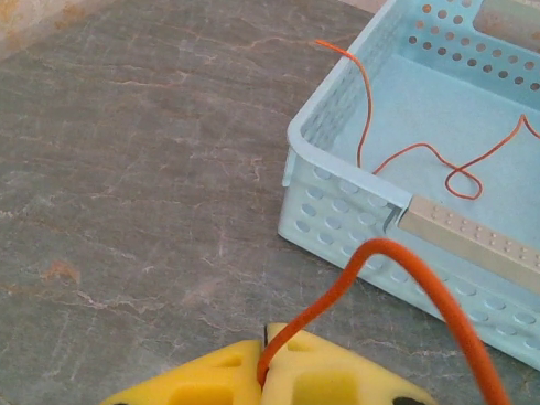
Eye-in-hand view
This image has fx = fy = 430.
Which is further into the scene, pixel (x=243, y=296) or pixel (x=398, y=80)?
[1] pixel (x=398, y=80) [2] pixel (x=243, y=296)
1
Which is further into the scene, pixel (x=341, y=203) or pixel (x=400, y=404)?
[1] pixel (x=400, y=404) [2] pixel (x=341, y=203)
2
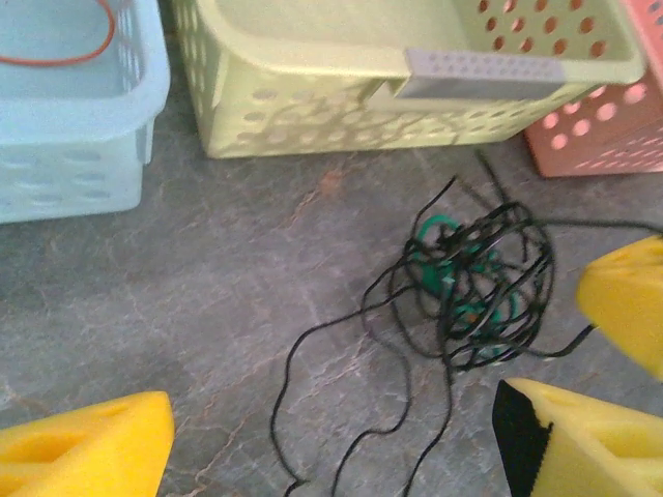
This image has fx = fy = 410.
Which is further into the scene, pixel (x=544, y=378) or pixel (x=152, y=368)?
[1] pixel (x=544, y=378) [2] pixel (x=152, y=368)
1
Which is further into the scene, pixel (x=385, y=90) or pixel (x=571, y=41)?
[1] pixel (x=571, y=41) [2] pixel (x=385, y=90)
1
